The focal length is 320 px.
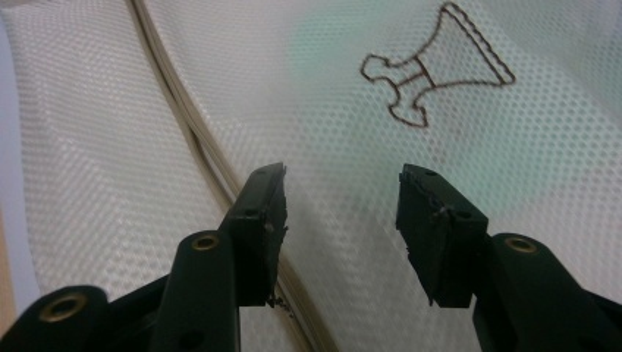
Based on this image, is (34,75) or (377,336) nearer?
(377,336)

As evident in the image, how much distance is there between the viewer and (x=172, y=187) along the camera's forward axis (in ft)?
0.474

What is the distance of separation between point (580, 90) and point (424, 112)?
2.89 inches

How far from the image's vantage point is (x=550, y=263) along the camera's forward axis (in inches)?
2.51

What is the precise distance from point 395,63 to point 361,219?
8.1 centimetres

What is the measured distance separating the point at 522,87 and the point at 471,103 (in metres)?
0.026

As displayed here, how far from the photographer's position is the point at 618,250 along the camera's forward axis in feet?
0.437

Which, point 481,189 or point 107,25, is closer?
point 481,189

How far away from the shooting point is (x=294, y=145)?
14.6 cm

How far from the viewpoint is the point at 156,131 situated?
159 mm

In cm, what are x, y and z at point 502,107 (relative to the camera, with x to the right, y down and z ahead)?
(9.1, -3.2, 15.1)

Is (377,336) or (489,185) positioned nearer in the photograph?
(377,336)

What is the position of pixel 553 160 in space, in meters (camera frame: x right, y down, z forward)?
(0.109, -0.007, 0.142)

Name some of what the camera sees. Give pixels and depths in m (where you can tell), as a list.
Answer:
- cream mesh bag [110, 147]
- brown outline drawing [432, 62]: 0.158 m
- beige cord [179, 110]

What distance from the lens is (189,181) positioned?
14.6cm

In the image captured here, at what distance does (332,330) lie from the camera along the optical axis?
121 mm

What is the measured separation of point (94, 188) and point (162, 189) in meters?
0.031

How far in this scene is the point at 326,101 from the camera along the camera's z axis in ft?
0.502
